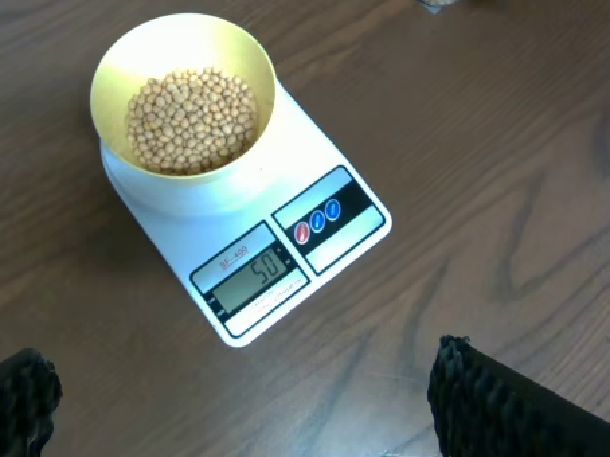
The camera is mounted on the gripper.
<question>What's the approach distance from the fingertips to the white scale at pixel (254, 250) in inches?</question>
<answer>7.8 inches</answer>
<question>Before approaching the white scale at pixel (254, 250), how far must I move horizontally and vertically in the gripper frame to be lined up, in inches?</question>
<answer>0.3 inches to the right, 3.3 inches down</answer>
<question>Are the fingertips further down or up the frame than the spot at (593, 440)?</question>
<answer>up</answer>
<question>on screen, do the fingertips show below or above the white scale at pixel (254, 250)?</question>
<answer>below</answer>
